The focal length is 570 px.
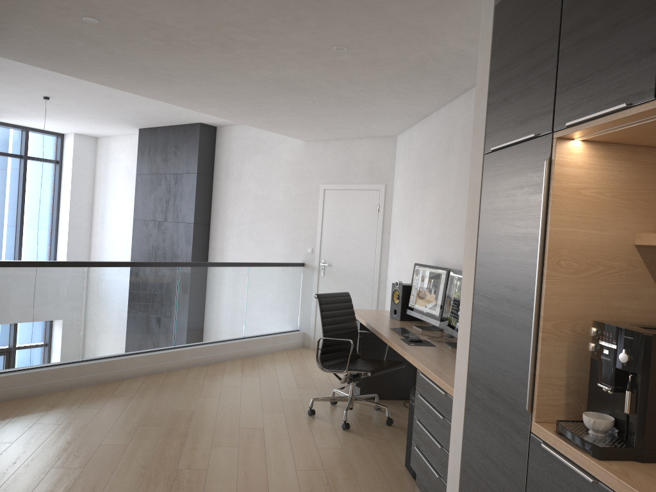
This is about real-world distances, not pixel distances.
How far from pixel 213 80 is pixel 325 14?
6.03 feet

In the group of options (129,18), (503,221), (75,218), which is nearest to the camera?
(503,221)

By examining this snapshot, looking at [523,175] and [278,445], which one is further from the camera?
[278,445]

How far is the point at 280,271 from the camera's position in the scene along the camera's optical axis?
713cm

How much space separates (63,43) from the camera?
4.01m

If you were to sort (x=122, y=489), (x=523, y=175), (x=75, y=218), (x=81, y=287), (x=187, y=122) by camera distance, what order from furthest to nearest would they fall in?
1. (x=75, y=218)
2. (x=187, y=122)
3. (x=81, y=287)
4. (x=122, y=489)
5. (x=523, y=175)

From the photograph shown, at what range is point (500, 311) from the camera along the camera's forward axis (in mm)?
2372

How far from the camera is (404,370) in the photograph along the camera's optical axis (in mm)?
5251

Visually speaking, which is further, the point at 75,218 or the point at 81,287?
the point at 75,218

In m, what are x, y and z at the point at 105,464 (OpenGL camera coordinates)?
(-1.34, -1.32, -3.43)

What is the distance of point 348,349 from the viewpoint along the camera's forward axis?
16.0 feet

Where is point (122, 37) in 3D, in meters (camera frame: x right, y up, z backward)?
(-1.37, 1.39, -3.80)

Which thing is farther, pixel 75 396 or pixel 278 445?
pixel 75 396

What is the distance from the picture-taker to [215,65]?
169 inches

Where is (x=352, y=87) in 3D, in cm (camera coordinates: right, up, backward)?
(20, 130, -466)

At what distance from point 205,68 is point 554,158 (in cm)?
314

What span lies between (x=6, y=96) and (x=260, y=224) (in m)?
3.67

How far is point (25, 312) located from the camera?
183 inches

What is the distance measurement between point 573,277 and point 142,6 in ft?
8.89

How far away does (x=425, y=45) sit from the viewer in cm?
356

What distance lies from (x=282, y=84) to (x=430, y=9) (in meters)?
1.93

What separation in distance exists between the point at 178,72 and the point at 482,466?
368 centimetres

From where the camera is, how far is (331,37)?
11.6 feet
